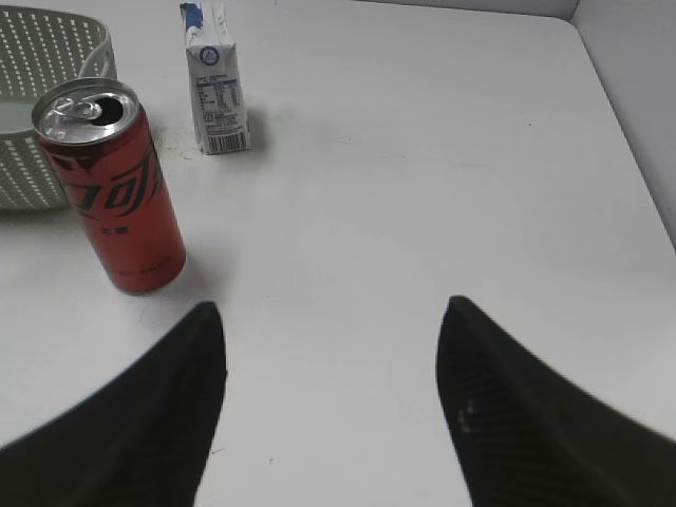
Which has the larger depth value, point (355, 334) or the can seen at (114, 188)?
point (355, 334)
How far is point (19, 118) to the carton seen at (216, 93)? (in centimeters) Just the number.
20.0
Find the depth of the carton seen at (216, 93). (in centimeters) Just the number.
40.9
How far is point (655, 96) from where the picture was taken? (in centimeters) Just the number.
47.7
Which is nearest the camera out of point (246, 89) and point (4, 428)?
point (4, 428)
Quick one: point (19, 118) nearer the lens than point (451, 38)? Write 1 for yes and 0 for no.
1
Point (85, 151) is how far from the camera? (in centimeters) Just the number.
26.4
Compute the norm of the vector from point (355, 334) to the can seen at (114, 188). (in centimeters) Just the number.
17.8
